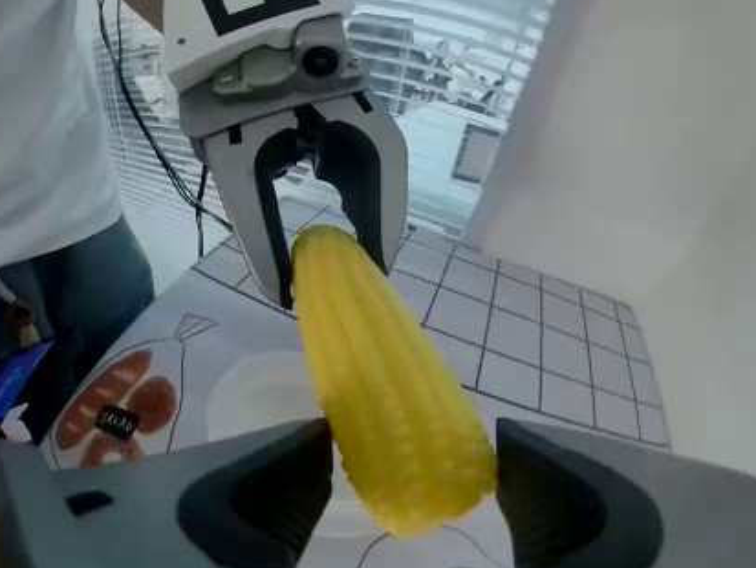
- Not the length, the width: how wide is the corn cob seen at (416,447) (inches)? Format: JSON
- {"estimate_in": 1.8}
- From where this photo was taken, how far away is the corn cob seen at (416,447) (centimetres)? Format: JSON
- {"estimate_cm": 7.1}
